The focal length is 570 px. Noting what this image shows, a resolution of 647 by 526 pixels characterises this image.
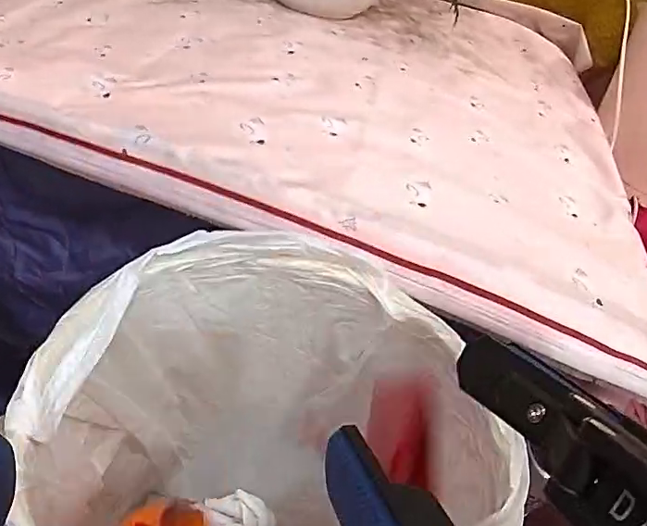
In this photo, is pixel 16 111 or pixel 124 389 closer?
pixel 124 389

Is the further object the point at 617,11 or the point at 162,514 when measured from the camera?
the point at 617,11

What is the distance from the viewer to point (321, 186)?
0.368 m

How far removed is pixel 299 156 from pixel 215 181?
0.224ft

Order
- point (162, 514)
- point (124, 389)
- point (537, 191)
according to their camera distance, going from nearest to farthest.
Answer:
point (124, 389)
point (162, 514)
point (537, 191)

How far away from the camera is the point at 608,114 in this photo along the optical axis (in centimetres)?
65.5

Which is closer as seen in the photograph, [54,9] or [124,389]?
[124,389]

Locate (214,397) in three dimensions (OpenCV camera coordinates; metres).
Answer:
(-0.075, 0.096, 0.391)

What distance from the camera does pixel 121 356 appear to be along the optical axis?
0.984 ft

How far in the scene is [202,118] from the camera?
399 mm

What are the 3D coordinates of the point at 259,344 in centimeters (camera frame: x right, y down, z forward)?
(-4.1, 5.3, 37.0)

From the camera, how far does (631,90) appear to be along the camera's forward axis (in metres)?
0.603

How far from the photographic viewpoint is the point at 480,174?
458 mm

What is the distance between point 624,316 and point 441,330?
0.147m

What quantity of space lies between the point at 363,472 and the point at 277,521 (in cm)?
37.8

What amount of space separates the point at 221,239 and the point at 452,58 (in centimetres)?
49.0

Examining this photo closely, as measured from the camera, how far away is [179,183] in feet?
1.175

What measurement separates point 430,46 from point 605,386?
1.622ft

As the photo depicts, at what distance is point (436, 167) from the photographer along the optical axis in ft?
1.442

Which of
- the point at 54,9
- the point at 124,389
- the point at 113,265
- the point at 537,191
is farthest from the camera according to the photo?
the point at 113,265

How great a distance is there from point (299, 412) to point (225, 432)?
61mm

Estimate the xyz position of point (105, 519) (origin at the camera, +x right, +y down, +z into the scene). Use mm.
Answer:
(-137, 173, 332)

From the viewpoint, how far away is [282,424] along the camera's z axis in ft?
1.338
